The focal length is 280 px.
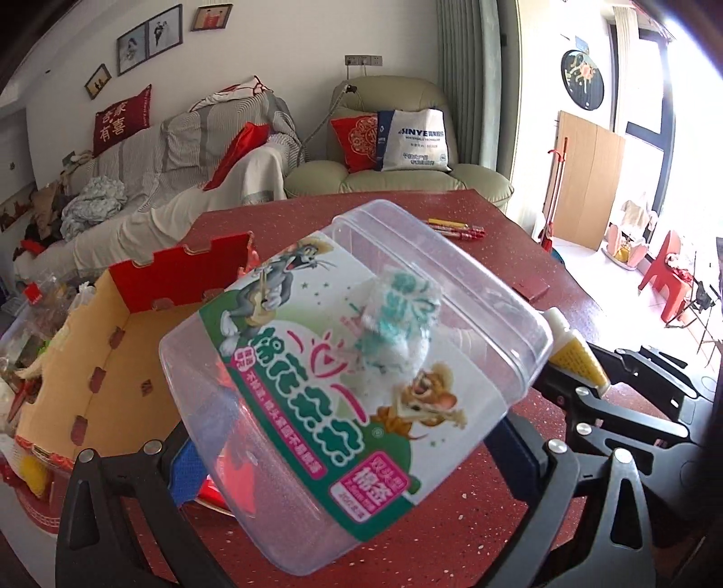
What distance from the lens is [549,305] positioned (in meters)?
0.321

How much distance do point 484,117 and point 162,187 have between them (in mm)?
1951

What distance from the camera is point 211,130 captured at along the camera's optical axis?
1.312 meters

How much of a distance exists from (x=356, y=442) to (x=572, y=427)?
3.79 inches

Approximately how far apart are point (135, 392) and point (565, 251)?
7.498 ft

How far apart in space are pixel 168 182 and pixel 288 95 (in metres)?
0.994

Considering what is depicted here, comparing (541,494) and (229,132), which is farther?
(229,132)

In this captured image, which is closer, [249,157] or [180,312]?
[180,312]

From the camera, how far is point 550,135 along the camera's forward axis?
115.6 cm

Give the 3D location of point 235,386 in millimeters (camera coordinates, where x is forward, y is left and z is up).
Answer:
(66, 31, -20)

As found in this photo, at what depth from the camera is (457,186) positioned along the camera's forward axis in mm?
985

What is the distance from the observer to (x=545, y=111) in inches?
40.41

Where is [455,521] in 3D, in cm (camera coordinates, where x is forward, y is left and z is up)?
(15.0, -7.5, -15.7)

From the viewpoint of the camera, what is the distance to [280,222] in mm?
545

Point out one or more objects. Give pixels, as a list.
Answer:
- clear plastic tub (356, 385)

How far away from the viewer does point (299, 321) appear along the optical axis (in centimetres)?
7.1

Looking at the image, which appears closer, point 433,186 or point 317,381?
point 317,381

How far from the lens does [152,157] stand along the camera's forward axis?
51.85 inches
